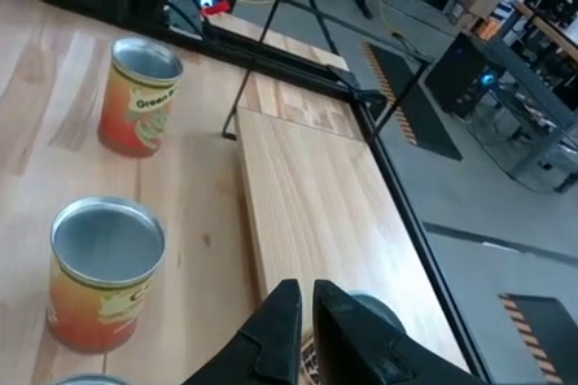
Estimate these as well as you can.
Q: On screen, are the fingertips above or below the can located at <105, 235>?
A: In the picture, the fingertips are below the can located at <105, 235>.
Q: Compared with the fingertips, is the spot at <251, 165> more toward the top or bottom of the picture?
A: The spot at <251, 165> is closer to the top edge than the fingertips.
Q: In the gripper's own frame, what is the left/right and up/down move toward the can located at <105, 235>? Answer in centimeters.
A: It's 11.8 centimeters to the left and 4.0 centimeters down.
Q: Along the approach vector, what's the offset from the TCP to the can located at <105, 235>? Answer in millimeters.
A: The can located at <105, 235>: 154 millimeters.
